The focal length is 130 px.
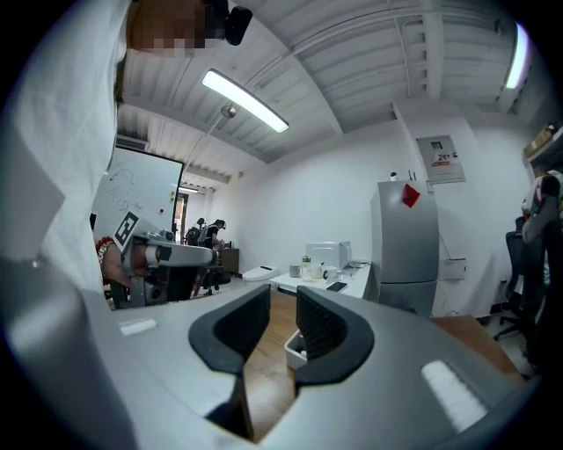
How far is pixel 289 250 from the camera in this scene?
2.275 meters

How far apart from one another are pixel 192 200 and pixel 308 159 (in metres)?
4.952

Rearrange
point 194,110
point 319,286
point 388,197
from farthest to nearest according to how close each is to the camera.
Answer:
point 194,110, point 388,197, point 319,286

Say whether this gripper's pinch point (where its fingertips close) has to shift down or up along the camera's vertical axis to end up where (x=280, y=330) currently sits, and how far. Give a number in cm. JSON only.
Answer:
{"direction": "down", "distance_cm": 32.3}

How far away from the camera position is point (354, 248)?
158.8 cm

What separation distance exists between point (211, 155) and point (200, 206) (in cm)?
293.4

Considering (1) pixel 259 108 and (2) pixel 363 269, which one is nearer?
(2) pixel 363 269

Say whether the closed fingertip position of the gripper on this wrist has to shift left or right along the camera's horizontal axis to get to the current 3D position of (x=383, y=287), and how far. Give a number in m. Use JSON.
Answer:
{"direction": "right", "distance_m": 0.810}

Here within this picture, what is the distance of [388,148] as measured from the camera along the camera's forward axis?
4.631 ft

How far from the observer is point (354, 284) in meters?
0.729

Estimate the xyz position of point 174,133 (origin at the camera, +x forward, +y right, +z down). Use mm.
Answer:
(1914, -2194, -1776)

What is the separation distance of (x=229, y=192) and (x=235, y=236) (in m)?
1.556

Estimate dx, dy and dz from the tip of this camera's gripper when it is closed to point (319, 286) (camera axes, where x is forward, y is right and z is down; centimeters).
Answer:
(65.3, 22.8, 34.7)

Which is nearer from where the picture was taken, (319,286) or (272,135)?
(319,286)

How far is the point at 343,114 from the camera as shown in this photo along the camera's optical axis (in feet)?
5.496

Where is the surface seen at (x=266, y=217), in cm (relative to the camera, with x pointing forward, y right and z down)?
(275.0, -35.5, -8.3)

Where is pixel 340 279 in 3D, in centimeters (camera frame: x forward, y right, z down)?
(83.6, 39.3, 39.9)

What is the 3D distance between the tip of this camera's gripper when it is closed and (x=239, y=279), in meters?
3.336

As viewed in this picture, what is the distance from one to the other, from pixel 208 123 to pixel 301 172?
1.918 metres

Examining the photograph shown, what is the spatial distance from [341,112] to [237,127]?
1.780 m

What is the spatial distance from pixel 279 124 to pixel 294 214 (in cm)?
143.3

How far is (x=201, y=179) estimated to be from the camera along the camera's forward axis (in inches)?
166.07

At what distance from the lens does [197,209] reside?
194.48 inches

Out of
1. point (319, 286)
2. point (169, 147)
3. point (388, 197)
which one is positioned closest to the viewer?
point (319, 286)

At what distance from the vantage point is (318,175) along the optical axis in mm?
2089

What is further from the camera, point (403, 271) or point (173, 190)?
point (173, 190)

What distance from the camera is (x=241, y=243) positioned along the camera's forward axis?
10.565ft
